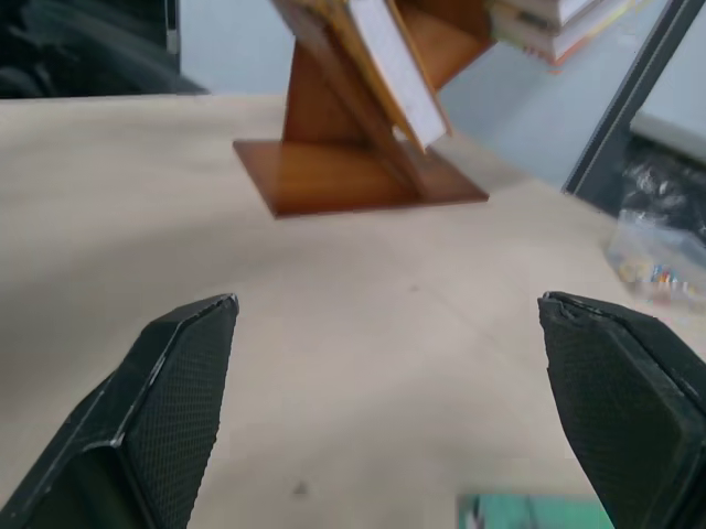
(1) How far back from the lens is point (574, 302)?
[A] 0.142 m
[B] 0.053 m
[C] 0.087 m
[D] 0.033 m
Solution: [C]
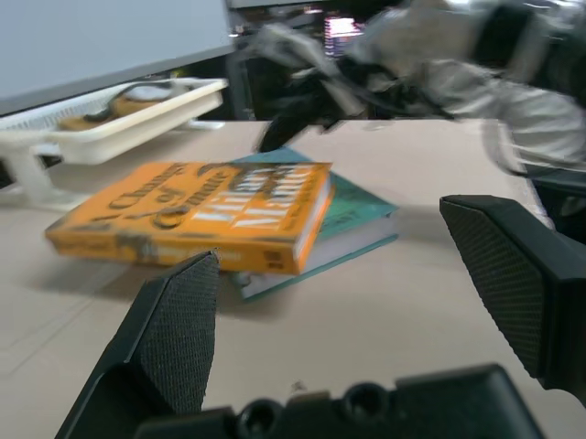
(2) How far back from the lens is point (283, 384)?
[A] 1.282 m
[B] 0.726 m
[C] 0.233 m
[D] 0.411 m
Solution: [C]
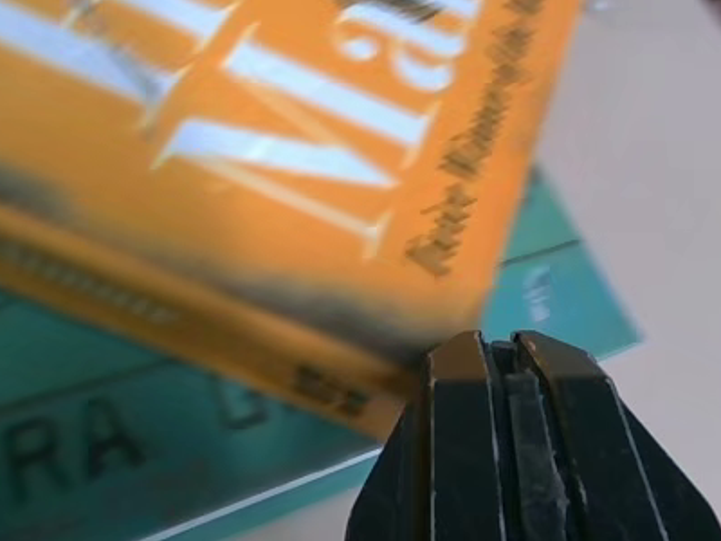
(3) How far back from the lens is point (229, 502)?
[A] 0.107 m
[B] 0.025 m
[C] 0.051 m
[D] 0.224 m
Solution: [A]
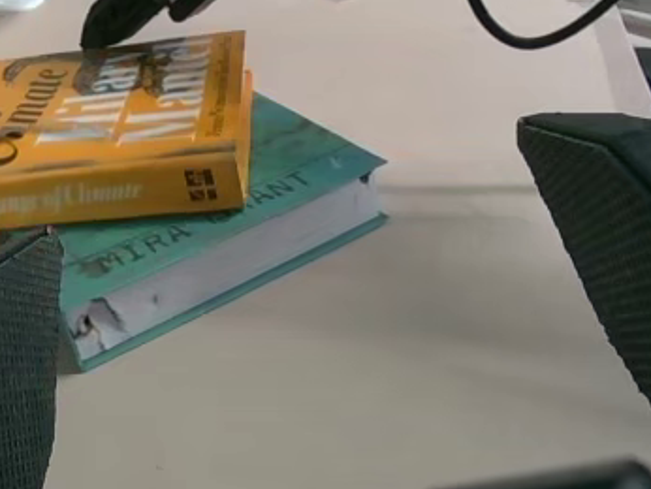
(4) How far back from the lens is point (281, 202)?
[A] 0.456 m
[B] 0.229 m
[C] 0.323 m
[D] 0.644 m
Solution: [C]
